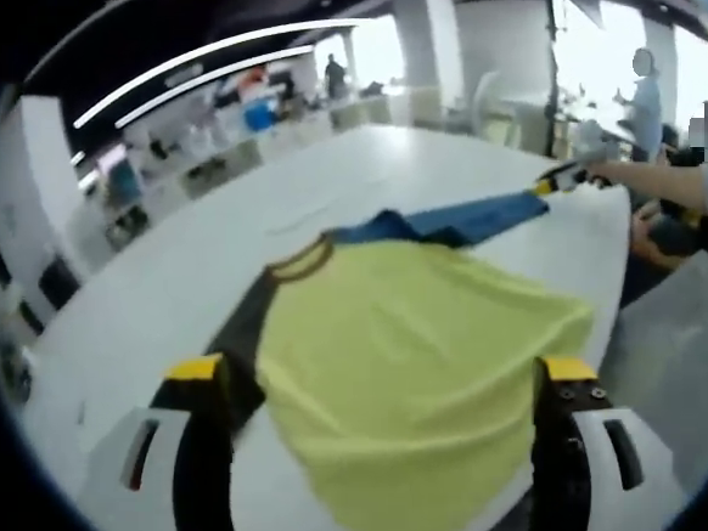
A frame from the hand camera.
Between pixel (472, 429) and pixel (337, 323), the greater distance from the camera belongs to pixel (337, 323).
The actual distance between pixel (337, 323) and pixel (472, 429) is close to 20.1 centimeters.
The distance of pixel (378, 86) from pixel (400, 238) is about 299.0 centimeters.
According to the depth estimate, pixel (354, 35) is 393.6 centimeters from the camera.
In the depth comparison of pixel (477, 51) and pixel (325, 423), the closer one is pixel (325, 423).
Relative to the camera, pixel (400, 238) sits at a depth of 41.9 centimeters.
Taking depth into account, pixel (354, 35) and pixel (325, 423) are 628.6 centimeters apart.
